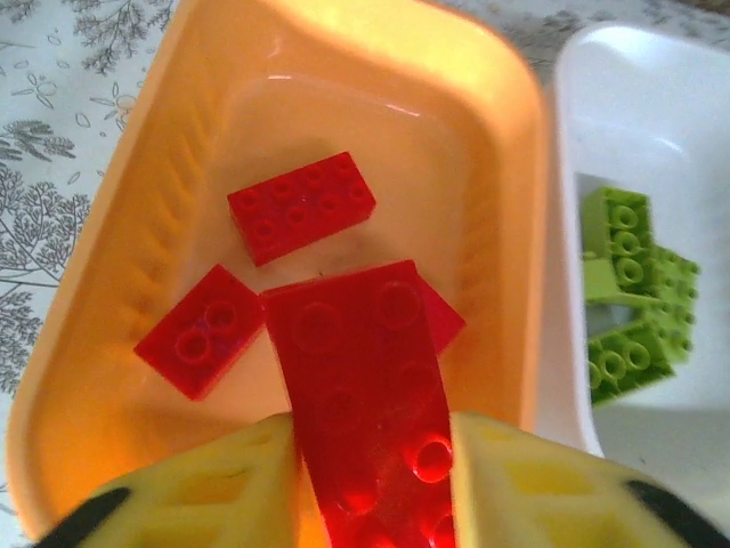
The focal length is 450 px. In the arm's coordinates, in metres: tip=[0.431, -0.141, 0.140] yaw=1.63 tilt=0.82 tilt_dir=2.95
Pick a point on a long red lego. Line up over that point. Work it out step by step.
Long red lego: pixel (361, 389)
Going straight down, the gripper lands at: (377, 437)
Error right in the image ≈ -0.006 m
Error up in the image ≈ 0.008 m
Image right, in the arm's axes = (cos(yaw), sin(yaw)) = (cos(1.63), sin(1.63)) = (-0.059, 0.998)
Image up, in the arm's axes = (-sin(yaw), cos(yaw)) = (-0.998, -0.059)
Move = error right × image right + error up × image up = -0.006 × (-0.059, 0.998) + 0.008 × (-0.998, -0.059) = (-0.008, -0.006) m
Goal = tip + move = (0.431, -0.141) + (-0.008, -0.006) = (0.423, -0.147) m
Length of the move = √((-0.008)² + (-0.006)²) = 0.010 m
Already lined up (within 0.02 m)? 0.010 < 0.02, so yes
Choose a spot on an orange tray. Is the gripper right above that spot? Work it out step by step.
Orange tray: pixel (170, 171)
Going straight down, the gripper lands at: (377, 437)
Error right in the image ≈ -0.068 m
Error up in the image ≈ 0.106 m
Image right, in the arm's axes = (cos(yaw), sin(yaw)) = (cos(1.63), sin(1.63)) = (-0.059, 0.998)
Image up, in the arm's axes = (-sin(yaw), cos(yaw)) = (-0.998, -0.059)
Move = error right × image right + error up × image up = -0.068 × (-0.059, 0.998) + 0.106 × (-0.998, -0.059) = (-0.102, -0.074) m
Goal = tip + move = (0.431, -0.141) + (-0.102, -0.074) = (0.329, -0.215) m
Length of the move = √((-0.102)² + (-0.074)²) = 0.126 m
Lined up (within 0.02 m)? 0.126 ≥ 0.02, so no
